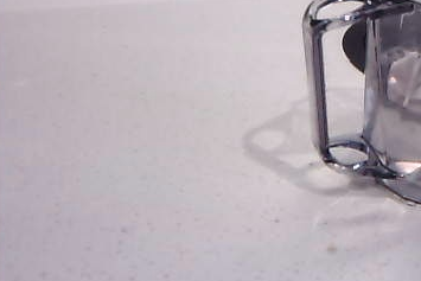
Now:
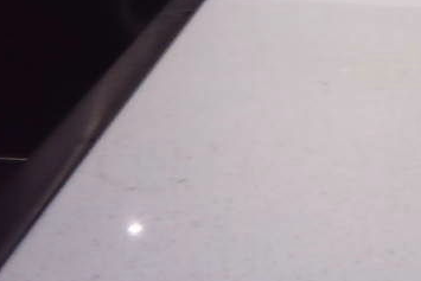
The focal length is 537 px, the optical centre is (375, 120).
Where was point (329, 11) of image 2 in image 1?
[10, 20]
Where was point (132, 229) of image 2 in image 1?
out of view
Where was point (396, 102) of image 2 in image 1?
[78, 109]
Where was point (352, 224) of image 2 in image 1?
[0, 255]
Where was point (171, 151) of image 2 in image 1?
out of view
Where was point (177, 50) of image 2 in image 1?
out of view
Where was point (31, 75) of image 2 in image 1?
out of view
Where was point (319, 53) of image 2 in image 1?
out of view
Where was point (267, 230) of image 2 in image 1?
out of view
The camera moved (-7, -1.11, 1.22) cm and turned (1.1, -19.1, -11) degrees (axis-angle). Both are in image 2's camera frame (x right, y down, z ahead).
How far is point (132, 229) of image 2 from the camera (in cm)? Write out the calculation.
Same point in image 1: out of view, so can't triangulate
Depth by eye ≈ 23.5 cm
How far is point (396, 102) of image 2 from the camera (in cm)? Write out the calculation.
Same point in image 1: (78, 109)
Lens distortion: small
Without the rotation = (78, 109) rotated by (-1.1, 19.1, 11) degrees = (287, 86)
Parallax in x = 287 - 396 = -109 px
Pixels from centre = 287 - 375 = -88 px
Depth = (focal length · move right - pixels from centre · move ahead) / parallax = (537 · (-7) - (-88) · 1.22) / (-109) = (-3759 - (-107.36)) / (-109) = -3651.64 / (-109) = 33.5 cm
